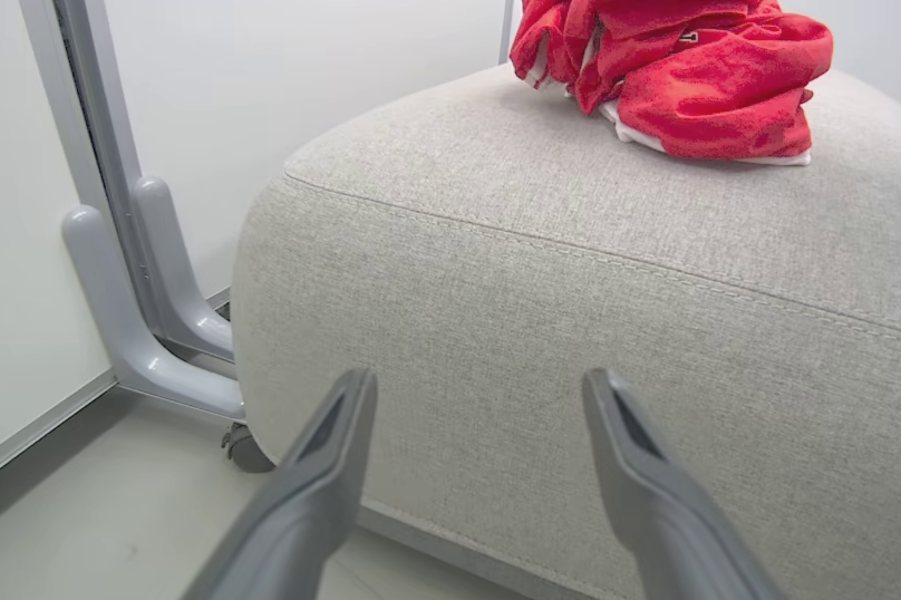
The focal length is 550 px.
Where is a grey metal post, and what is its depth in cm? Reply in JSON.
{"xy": [117, 240], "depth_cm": 51.1}
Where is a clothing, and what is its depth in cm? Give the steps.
Position in the image: (677, 61)
Endpoints: (511, 43), (828, 68)
Apparent size = √((828 − 511)² + (68 − 43)²) = 318 px
Physical size ≈ 18.5 cm
Distance from the camera = focal length × physical size ÷ apparent size = 550 × 18.5 ÷ 318 = 32.0 cm
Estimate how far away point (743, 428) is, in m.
0.250
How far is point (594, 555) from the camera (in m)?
0.322
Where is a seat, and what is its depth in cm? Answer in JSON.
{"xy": [677, 354], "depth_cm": 25.2}
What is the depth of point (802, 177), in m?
0.298
